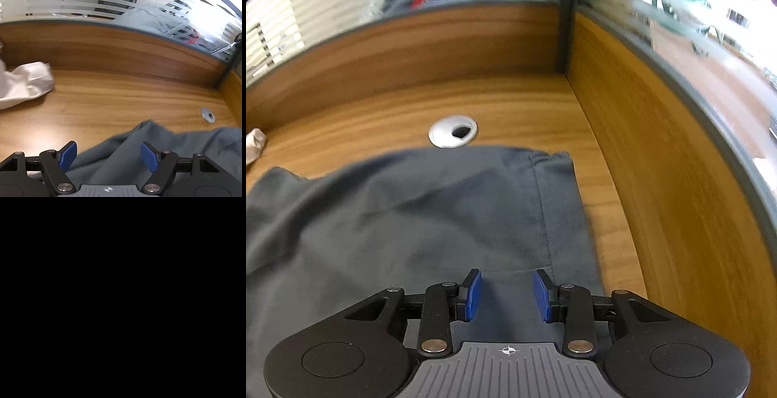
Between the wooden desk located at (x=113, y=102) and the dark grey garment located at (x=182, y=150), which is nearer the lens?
In this photo, of the dark grey garment located at (x=182, y=150) and the wooden desk located at (x=113, y=102), the one closer to the camera is the dark grey garment.
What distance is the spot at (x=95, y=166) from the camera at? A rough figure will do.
The picture puts the spot at (x=95, y=166) at a depth of 202 mm.
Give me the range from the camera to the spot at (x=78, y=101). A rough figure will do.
The distance from the camera to the spot at (x=78, y=101) is 319 mm.
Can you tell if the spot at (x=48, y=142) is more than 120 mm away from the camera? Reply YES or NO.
YES.
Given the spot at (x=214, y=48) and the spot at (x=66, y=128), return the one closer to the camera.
Comparing the spot at (x=214, y=48) and the spot at (x=66, y=128), the smaller distance from the camera belongs to the spot at (x=66, y=128).
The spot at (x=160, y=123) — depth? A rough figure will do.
The distance from the camera to the spot at (x=160, y=123) is 338 mm.
